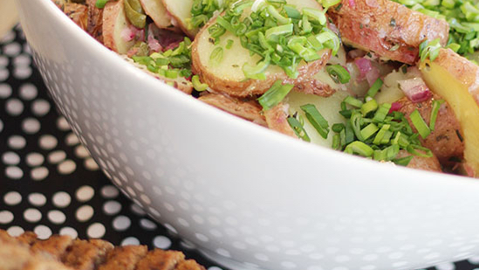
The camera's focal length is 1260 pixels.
Need to know how long the red potato skin at (384, 25) is before moving on. Tell me briefly.

Probably 4.5 cm.

Need to know how long the sliced potato at (238, 56) is before moving on. Tell me briefly.

Probably 4.9 cm.

Edge to edge, how wide is the red potato skin at (384, 25)? Tell me briefly.

Something like 2.1 cm.

